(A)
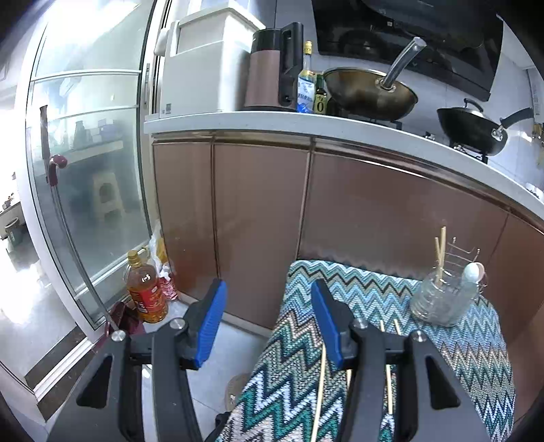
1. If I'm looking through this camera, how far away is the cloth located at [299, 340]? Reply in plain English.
The scene depth at the cloth located at [299, 340] is 30.5 centimeters.
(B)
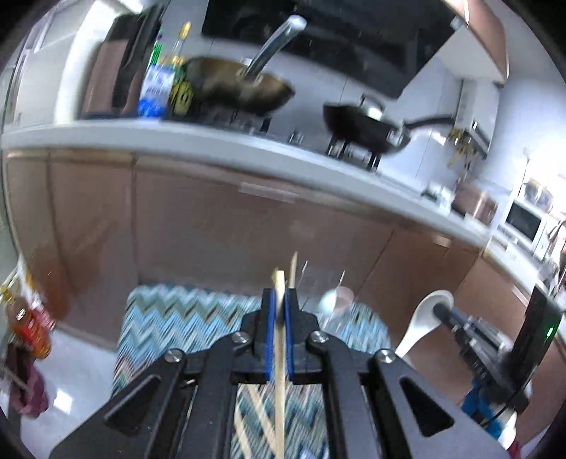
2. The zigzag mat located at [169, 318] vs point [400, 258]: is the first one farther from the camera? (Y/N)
N
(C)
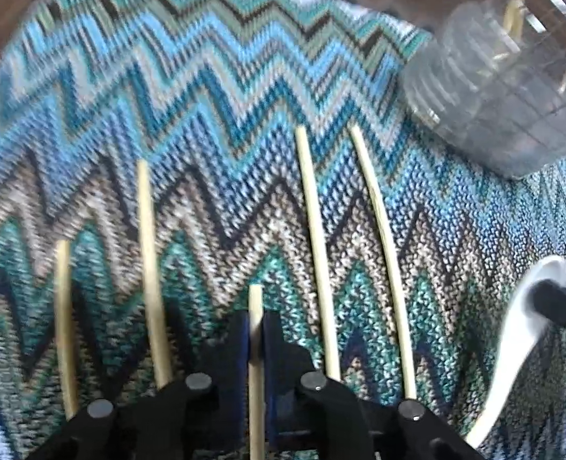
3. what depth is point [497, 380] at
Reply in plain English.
The camera's distance to point [497, 380] comes out to 15.5 centimeters.
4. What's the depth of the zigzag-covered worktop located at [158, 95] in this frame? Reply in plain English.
From the lens, the zigzag-covered worktop located at [158, 95] is about 14.9 centimeters away.
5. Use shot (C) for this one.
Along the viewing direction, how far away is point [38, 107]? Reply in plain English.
Looking through the camera, point [38, 107] is about 12.2 centimeters away.
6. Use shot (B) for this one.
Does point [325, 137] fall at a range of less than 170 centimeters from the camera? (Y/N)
Y
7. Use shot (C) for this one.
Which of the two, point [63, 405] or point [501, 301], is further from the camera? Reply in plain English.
From the camera's viewpoint, the farther of point [63, 405] and point [501, 301] is point [501, 301].
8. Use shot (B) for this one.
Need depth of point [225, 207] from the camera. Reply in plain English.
The distance between the lens and point [225, 207] is 38.0 centimeters.
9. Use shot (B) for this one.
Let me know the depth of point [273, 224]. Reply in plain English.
Point [273, 224] has a depth from the camera of 41.4 centimeters.
